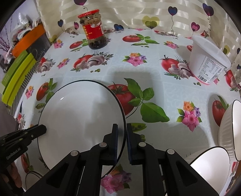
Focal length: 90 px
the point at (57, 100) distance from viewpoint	0.17 m.
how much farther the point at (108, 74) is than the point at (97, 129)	0.05 m.
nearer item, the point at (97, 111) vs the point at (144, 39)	The point at (97, 111).
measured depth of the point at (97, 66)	0.22 m.
